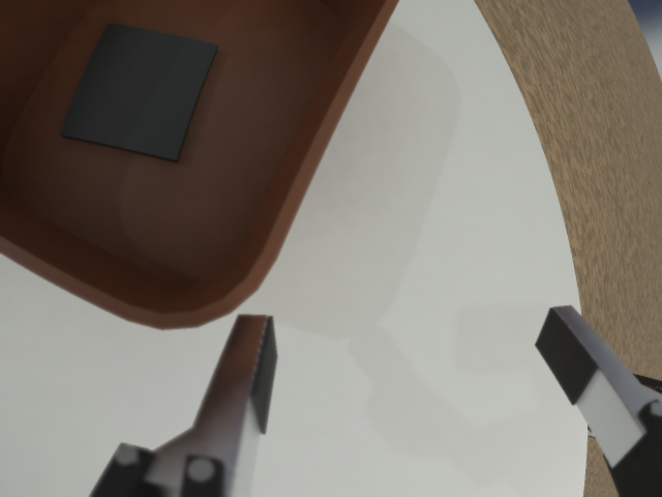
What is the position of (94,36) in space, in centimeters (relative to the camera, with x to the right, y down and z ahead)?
(-11.1, -10.0, 11.2)

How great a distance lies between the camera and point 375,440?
172 mm

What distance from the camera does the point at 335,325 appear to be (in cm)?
16.1

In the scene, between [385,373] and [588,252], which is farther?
[588,252]

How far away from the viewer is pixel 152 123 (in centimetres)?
12.2

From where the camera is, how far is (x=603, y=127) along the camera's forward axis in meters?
1.413

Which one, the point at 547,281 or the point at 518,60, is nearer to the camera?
the point at 547,281

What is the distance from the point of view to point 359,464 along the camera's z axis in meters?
0.169

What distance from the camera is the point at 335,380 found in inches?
6.37

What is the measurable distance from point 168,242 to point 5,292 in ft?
0.288

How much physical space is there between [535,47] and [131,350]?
176.3 centimetres

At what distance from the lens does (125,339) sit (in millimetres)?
127

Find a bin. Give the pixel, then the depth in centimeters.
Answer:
(222, 171), 13.8 centimeters

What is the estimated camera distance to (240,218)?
0.464ft

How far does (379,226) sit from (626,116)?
2579 millimetres

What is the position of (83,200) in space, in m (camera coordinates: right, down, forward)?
(-0.104, -0.020, 0.117)

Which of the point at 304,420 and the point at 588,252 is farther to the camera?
the point at 588,252

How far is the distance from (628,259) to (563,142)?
1004 mm

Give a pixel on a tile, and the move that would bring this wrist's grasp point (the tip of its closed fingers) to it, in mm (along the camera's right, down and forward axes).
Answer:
[139, 91], offset (-108, -92, 23)
